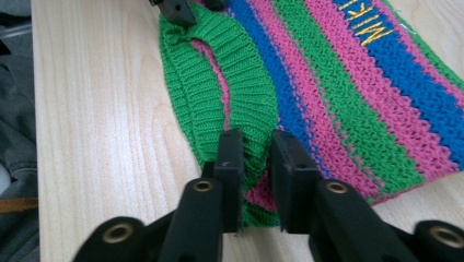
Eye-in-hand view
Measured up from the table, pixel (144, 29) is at 0 cm.
